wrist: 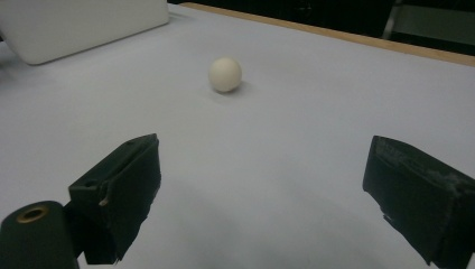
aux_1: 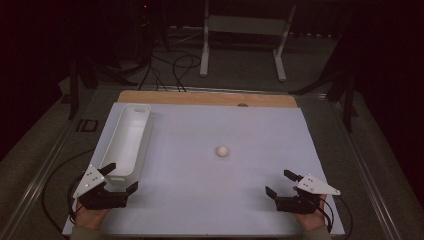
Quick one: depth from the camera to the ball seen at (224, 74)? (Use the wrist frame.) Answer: 27.1 cm.
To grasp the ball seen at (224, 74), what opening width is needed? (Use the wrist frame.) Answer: 3.7 cm.
